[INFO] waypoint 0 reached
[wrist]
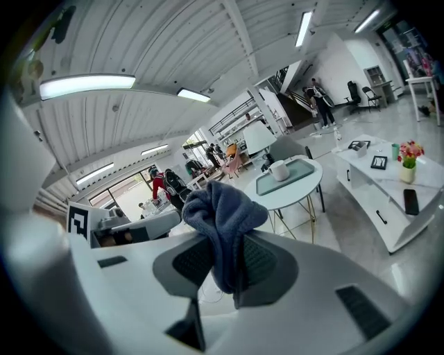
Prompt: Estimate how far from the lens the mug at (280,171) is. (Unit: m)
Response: ~0.50 m

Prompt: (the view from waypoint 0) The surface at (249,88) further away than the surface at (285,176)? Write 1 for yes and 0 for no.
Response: 1

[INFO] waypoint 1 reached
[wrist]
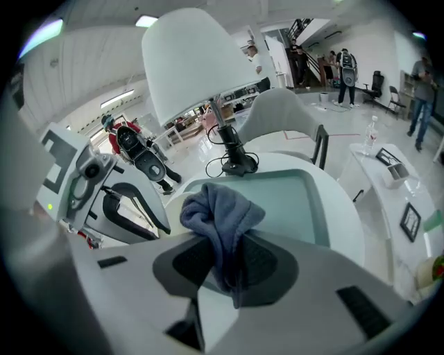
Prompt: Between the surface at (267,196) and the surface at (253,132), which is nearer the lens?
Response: the surface at (267,196)

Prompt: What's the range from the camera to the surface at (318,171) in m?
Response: ~0.18 m

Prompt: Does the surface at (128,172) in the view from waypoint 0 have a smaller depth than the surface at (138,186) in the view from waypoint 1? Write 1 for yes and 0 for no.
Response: 0

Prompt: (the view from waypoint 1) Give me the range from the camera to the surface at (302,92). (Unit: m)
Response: ~2.41 m

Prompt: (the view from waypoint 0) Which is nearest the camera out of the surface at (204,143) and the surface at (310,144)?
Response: the surface at (310,144)

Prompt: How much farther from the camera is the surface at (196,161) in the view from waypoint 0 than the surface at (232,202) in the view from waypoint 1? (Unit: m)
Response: 4.51 m

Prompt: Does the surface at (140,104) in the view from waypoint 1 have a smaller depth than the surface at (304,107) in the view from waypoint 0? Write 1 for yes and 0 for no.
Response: 1

